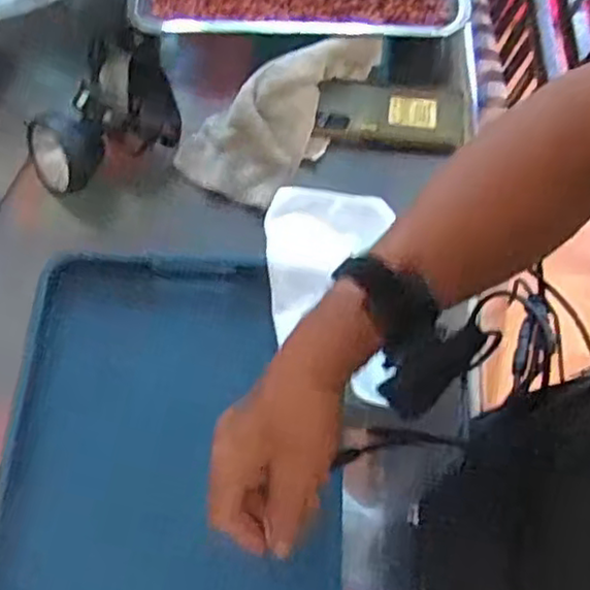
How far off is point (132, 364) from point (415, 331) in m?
0.35

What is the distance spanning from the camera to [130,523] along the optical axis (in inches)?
24.87

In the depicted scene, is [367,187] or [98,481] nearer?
[98,481]

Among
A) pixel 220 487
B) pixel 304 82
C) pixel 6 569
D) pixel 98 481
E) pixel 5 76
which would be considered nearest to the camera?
pixel 220 487

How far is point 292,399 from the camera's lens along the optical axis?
1.364 ft

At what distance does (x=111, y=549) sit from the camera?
616 mm

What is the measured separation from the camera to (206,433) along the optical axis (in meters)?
0.68

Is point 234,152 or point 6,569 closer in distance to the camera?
point 6,569

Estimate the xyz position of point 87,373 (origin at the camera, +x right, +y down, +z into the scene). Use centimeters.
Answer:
(-20.0, 7.6, 66.0)

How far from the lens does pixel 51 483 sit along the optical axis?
62.4cm

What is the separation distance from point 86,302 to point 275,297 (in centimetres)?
18.3

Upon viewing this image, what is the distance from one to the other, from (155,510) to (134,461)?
4.8cm

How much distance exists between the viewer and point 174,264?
68.0cm

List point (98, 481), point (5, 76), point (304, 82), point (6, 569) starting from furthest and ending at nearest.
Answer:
point (5, 76) → point (304, 82) → point (98, 481) → point (6, 569)

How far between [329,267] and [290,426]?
0.27m

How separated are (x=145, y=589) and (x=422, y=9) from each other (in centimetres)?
65.1

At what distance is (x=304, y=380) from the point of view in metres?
0.41

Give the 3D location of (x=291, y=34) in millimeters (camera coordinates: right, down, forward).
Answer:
(-5, -279, 753)

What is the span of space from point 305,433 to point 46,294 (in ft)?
1.15

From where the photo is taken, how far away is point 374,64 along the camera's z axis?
0.78 m

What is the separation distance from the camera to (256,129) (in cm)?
70.3

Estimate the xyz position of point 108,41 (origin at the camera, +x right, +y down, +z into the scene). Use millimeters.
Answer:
(-222, -300, 817)
